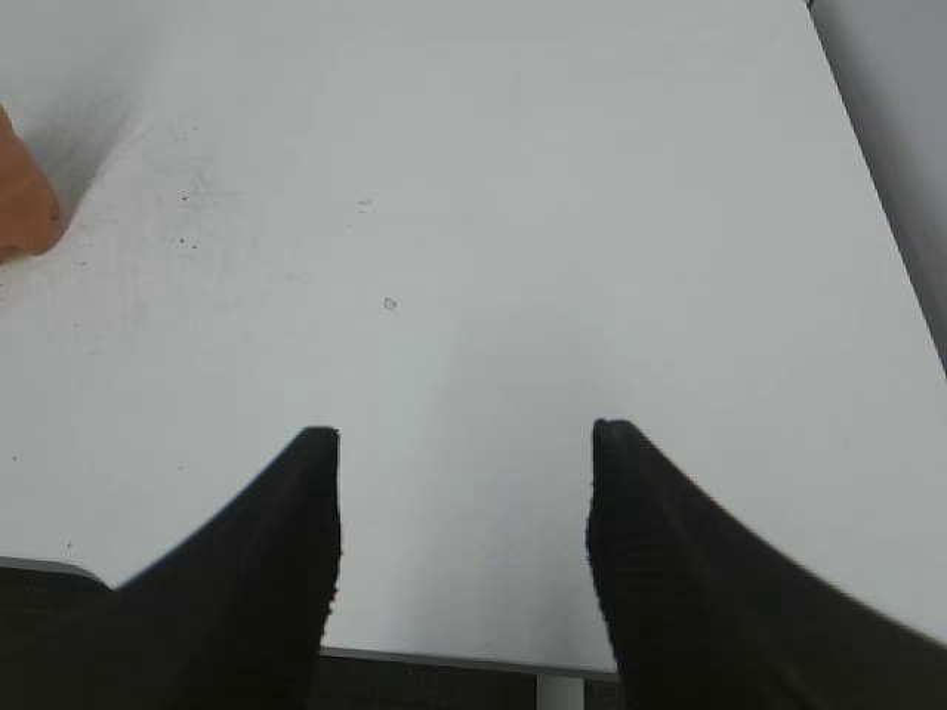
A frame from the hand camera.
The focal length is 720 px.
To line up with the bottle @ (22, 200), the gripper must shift left.
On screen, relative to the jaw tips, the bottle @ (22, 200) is higher.
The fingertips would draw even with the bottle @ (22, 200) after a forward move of 12 inches.
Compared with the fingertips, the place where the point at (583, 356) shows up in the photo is higher.
